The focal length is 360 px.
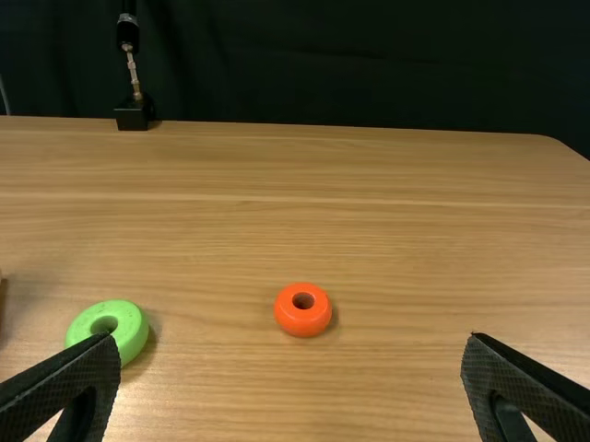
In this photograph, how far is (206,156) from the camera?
1.640 ft

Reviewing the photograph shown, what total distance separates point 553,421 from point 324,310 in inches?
8.03

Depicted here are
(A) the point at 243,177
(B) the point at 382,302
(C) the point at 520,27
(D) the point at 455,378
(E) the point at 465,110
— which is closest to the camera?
(D) the point at 455,378

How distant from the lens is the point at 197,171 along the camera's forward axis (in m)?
0.46

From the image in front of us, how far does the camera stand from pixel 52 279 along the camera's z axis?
0.30 meters

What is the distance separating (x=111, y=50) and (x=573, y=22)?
799mm

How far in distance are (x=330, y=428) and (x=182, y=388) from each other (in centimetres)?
9.8

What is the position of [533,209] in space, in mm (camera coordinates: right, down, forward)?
(292, -16, 423)

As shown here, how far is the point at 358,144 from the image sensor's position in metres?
0.55

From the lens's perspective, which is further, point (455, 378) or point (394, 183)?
point (394, 183)

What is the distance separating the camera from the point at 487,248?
361 millimetres

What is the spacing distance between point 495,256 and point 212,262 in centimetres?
27.5

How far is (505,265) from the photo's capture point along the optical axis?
1.116 ft

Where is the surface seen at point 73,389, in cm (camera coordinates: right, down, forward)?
(-4.7, 3.6, 7.7)

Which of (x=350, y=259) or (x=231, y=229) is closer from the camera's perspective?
(x=350, y=259)

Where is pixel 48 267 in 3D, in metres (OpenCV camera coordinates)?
(-0.215, 0.040, 0.316)

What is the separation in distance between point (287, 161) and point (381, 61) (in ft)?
0.99

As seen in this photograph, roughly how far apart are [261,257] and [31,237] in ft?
0.75

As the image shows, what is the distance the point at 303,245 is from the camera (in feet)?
1.16

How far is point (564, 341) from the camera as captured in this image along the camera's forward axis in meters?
0.27

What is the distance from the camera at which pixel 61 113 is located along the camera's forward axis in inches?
28.50

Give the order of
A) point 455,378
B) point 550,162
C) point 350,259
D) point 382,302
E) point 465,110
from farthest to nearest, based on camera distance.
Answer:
point 465,110, point 550,162, point 350,259, point 382,302, point 455,378

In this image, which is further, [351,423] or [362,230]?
[362,230]
